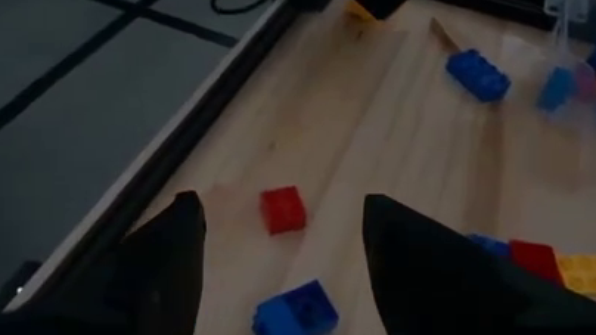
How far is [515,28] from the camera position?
0.640 metres

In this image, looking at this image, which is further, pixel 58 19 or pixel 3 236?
pixel 58 19

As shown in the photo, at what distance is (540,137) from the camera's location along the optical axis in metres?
0.515

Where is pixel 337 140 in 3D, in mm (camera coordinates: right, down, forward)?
(37, -27, 481)

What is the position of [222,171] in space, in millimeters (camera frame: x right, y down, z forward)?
(-71, 4, 440)

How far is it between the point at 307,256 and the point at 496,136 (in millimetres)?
248

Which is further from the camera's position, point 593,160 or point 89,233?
point 593,160

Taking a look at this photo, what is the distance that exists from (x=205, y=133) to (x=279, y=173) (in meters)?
0.086

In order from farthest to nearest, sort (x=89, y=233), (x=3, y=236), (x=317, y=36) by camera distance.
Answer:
(x=3, y=236), (x=317, y=36), (x=89, y=233)

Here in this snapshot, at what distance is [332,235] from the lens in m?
0.412

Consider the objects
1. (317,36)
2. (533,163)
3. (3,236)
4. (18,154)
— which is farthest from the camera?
(18,154)

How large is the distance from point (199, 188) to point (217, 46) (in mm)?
1540

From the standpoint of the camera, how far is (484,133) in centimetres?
51.1

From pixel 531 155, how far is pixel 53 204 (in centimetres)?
126.7

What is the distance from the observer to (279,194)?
1.334ft

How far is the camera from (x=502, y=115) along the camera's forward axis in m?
0.531

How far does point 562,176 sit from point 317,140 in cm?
23.5

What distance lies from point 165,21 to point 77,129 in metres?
0.672

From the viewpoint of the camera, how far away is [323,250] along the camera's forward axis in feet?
1.323

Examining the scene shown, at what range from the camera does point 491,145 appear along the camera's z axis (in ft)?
1.645

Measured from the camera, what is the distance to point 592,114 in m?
0.522

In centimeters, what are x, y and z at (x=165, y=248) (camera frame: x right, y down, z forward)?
(-2.1, 1.3, 7.4)

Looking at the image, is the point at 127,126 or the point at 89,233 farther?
the point at 127,126
